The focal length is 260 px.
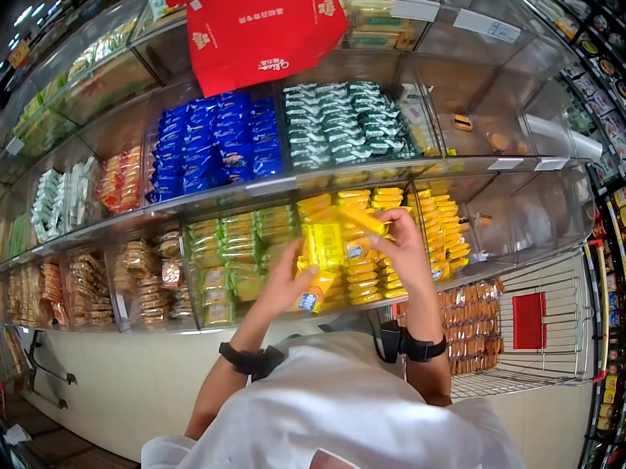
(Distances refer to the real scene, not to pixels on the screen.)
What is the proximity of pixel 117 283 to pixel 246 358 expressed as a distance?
0.680 meters

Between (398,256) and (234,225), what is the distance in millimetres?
425

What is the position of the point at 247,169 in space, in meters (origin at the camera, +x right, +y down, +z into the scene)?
(-0.139, -0.134, 0.518)

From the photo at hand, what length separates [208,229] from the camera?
62.6 cm

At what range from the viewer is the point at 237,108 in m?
0.511

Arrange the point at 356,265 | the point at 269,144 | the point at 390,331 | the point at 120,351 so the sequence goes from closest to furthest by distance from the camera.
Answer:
the point at 390,331, the point at 269,144, the point at 356,265, the point at 120,351

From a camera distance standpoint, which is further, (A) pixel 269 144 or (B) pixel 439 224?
(B) pixel 439 224

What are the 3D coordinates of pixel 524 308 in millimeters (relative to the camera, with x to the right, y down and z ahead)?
(798, 281, 713)

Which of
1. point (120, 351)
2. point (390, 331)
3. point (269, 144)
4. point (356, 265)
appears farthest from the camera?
point (120, 351)

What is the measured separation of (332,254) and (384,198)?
0.285m

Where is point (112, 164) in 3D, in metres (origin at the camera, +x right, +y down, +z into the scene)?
(-0.595, -0.204, 0.572)

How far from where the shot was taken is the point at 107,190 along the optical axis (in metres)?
0.550

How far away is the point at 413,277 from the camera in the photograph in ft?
1.083

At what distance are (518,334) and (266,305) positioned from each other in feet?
3.182

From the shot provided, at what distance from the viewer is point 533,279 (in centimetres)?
70.1

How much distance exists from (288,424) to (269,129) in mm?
542

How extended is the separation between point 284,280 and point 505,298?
945mm

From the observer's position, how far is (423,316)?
0.329 m

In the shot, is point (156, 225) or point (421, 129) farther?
point (156, 225)

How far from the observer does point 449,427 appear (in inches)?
6.46

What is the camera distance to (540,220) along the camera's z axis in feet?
2.207

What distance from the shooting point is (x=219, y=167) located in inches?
19.14
